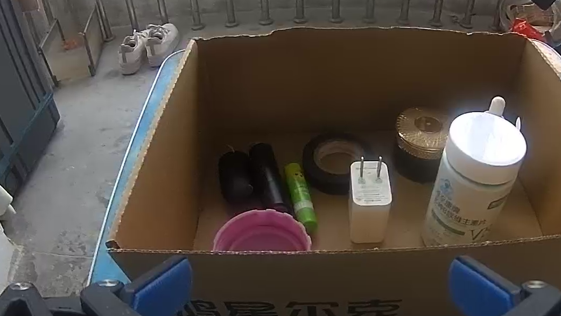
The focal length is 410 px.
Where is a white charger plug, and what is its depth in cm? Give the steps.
Position in the image: (370, 201)
Endpoints: (349, 202), (391, 202)
Size in the image = 391 - 349 = 42 px
Real size ≈ 3.0 cm
Depth = focal length × real size / size in the image = 410 × 3.0 / 42 = 29.3 cm
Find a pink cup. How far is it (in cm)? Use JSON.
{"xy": [262, 237], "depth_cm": 28.6}
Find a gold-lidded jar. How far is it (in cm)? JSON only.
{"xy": [422, 142], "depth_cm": 34.7}
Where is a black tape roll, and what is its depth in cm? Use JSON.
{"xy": [334, 163], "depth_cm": 37.4}
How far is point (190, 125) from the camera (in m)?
0.310
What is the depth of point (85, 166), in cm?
108.7
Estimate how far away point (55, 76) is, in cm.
137.9
